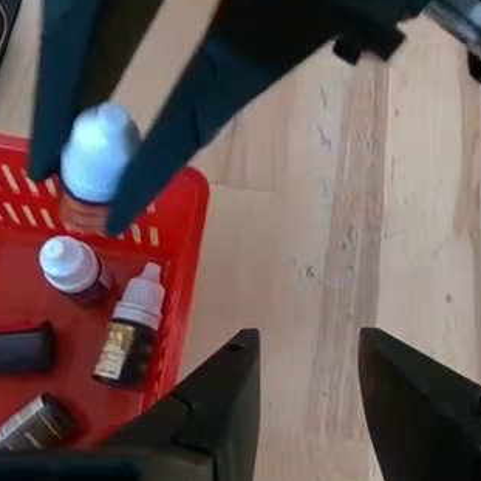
1. Which way sideways should the small white-capped bottle at (73, 268) move so that it sits halfway across the photo horizontally?
right
2. Is the 4 centimetres finger gap too small to fit the small white-capped bottle at (73, 268)?
no
3. what move in the camera's directions, left/right, up/down and forward/back, gets the tiny white-capped bottle at (130, 331) to where the small white-capped bottle at (73, 268) is? Report lengths in cm. No need to be exact.
left: 2 centimetres, up: 2 centimetres, back: 1 centimetre
